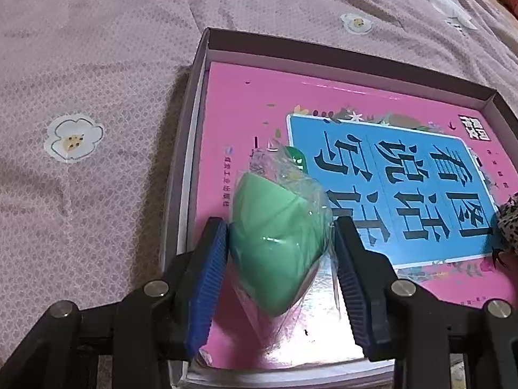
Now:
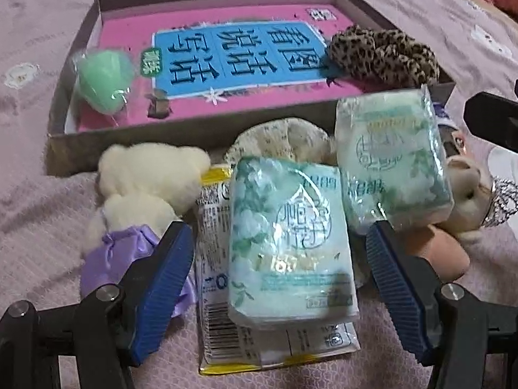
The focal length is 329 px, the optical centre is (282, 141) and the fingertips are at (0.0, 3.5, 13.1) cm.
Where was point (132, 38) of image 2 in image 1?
[258, 115]
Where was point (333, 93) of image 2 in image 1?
[499, 280]
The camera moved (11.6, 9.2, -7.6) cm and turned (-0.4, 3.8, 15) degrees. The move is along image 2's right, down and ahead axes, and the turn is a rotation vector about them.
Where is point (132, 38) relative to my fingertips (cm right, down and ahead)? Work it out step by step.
In image 1: (258, 115)
Lens distortion: too large to triangulate
Estimated depth ~ 29.7 cm
Right of the camera ~ -15.2 cm
Down from the camera ~ -10.4 cm
From the fingertips = (right, down, depth) - fingertips = (-15.2, -10.4, 29.7) - (0.0, 3.5, 13.1) = (-15.2, -13.9, 16.6) cm
Between the fingers? no
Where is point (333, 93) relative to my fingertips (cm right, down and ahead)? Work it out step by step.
In image 1: (499, 280)
Lens distortion: too large to triangulate
Estimated depth ~ 26.5 cm
Right of the camera = (x - centre x) * depth / focal length = (333 - 282) * 26.5 / 329 = 4.1 cm
Down from the camera = (y - centre y) * depth / focal length = (93 - 141) * 26.5 / 329 = -3.9 cm
From the fingertips = (right, down, depth) - fingertips = (4.1, -3.9, 26.5) - (0.0, 3.5, 13.1) = (4.1, -7.4, 13.4) cm
Between the fingers? no
